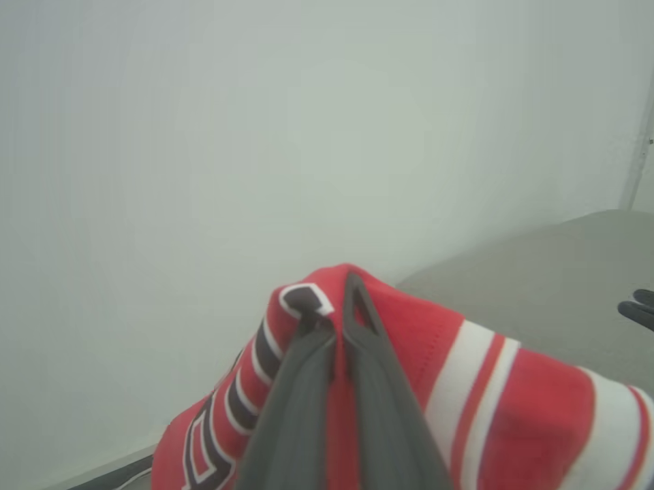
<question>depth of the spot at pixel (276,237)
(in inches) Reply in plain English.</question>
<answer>The spot at pixel (276,237) sits 25.3 inches from the camera.</answer>
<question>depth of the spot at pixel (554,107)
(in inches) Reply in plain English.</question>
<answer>The spot at pixel (554,107) sits 37.6 inches from the camera.</answer>
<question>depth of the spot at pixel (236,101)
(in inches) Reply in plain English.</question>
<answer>The spot at pixel (236,101) sits 21.0 inches from the camera.</answer>
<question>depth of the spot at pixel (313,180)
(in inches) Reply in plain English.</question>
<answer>The spot at pixel (313,180) sits 25.3 inches from the camera.</answer>
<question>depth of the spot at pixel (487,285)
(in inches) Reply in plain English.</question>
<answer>The spot at pixel (487,285) sits 23.5 inches from the camera.</answer>
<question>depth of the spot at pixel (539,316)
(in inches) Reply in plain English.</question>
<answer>The spot at pixel (539,316) sits 19.1 inches from the camera.</answer>
